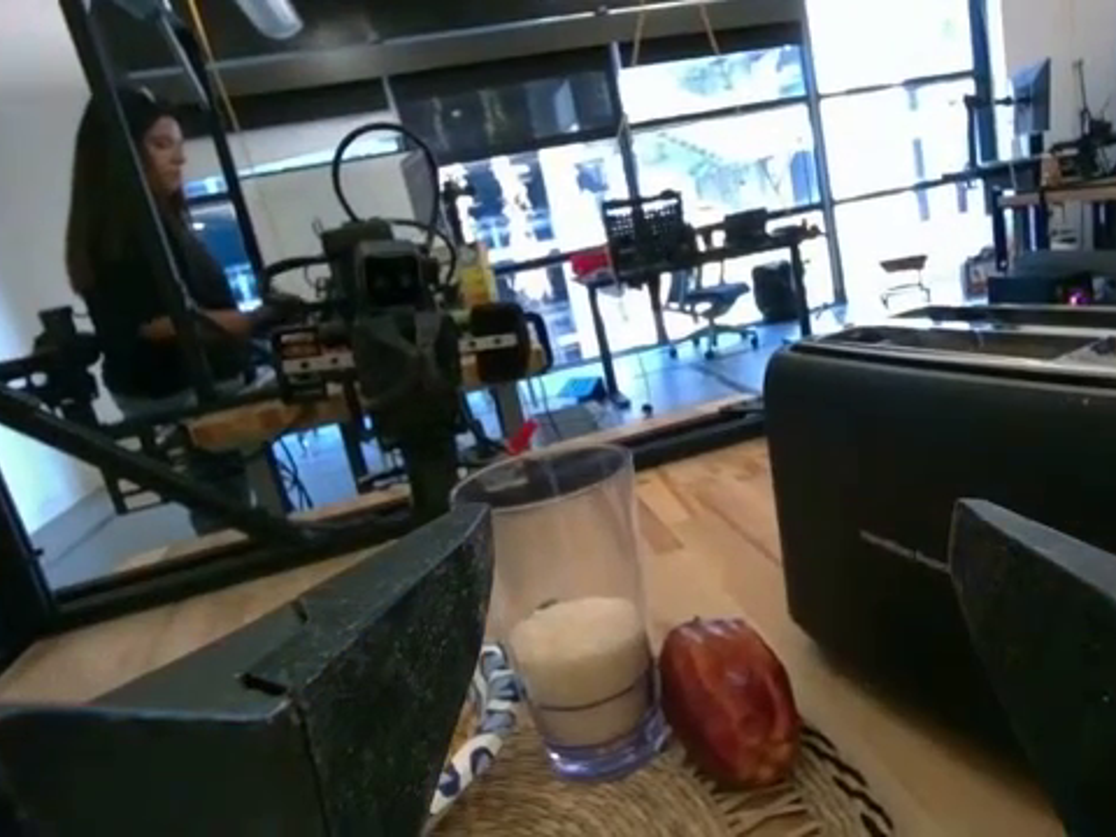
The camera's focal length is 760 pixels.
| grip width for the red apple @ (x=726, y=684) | 2.2 in. |
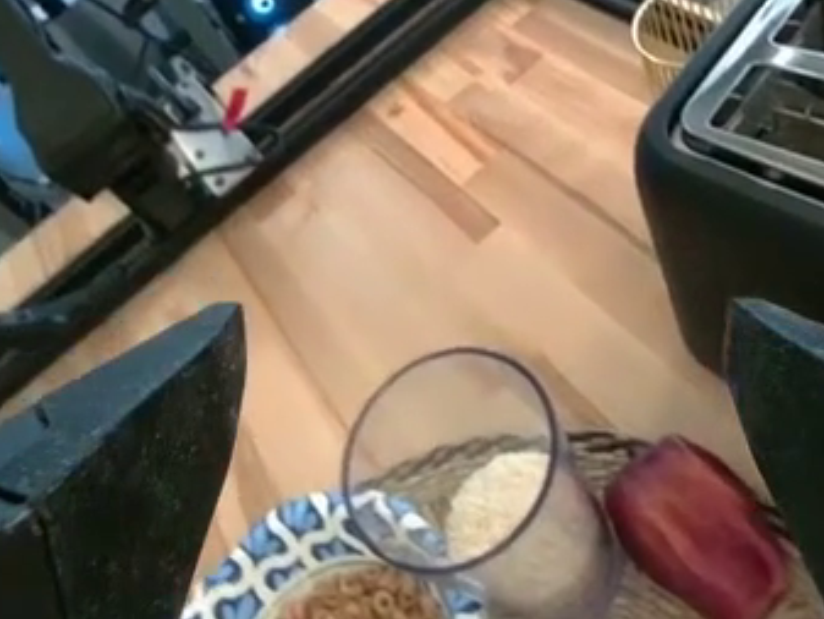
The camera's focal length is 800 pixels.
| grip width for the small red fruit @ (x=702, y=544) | 2.1 in. |
